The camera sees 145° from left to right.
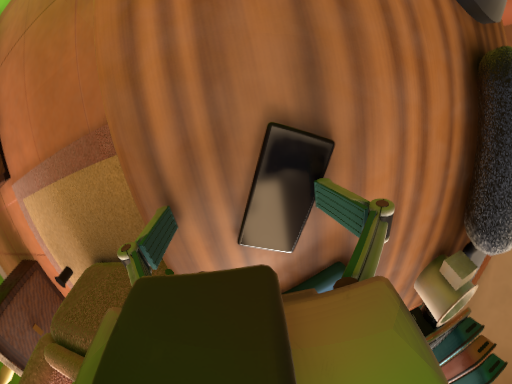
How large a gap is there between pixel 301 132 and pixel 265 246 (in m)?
0.112

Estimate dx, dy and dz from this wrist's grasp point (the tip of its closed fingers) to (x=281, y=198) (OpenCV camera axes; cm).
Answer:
(3.0, -0.5, 0.1)

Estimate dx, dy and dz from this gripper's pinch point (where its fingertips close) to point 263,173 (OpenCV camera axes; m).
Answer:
(0.014, -0.025, -0.009)

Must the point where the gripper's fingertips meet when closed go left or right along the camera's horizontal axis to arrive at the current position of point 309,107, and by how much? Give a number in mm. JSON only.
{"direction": "right", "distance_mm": 51}

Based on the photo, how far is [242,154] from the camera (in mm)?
165

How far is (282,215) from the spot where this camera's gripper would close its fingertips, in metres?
0.035

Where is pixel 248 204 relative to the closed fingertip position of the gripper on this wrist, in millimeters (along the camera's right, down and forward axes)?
(1, 1, 3)

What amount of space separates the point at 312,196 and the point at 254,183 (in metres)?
0.053

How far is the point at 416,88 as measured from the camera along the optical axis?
140 millimetres

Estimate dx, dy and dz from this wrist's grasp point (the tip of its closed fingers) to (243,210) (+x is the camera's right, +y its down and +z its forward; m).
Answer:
(-0.004, 0.007, 0.013)

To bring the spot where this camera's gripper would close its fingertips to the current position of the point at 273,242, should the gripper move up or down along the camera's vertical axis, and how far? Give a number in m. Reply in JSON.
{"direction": "down", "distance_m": 0.039}

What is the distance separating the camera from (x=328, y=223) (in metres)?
0.196

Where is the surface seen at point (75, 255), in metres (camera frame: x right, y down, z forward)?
(-1.036, 0.364, 0.791)

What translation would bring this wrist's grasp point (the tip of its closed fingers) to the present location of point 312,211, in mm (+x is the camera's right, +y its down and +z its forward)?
(62, 8, 17)

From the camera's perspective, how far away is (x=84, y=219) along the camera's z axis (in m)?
0.697

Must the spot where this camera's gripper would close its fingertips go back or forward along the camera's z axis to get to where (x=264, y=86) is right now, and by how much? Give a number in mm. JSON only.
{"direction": "back", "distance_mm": 29}

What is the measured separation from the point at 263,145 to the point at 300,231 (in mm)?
89

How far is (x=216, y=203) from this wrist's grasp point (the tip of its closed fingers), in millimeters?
30

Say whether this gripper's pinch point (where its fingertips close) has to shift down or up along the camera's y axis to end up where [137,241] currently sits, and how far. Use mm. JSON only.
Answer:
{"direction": "down", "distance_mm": 25}

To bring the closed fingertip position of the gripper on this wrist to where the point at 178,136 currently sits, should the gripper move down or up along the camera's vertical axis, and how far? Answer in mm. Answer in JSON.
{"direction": "up", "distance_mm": 56}
